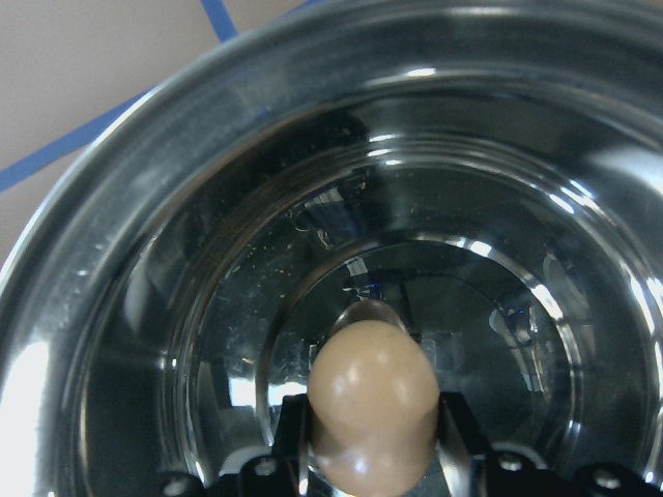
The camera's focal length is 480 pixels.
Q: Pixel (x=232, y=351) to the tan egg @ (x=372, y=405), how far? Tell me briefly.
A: Straight-line distance, pixel (x=232, y=351) to the tan egg @ (x=372, y=405): 76 millimeters.
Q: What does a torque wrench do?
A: It tightens a bolt or nut to a chosen torque.
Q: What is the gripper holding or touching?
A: A tan, egg-like object
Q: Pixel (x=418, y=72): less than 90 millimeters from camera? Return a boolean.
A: false
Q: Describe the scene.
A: A rounded tan object that looks like an egg is seen between dark gripper parts, over a shiny round metal vessel. The metal has ring-shaped ridges and bright reflections. A pale surface with blue lines shows at the upper left.
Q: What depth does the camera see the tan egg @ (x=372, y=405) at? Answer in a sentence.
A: The tan egg @ (x=372, y=405) appears at a camera distance of 133 millimeters.
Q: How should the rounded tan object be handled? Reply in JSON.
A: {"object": "rounded tan object", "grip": "gentle", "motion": "slow", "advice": "Treat it as fragile and do not drop it onto the metal"}
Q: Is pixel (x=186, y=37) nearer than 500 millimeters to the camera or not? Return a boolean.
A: true
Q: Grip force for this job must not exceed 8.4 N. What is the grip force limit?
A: The grip force limit is 8.4 N.
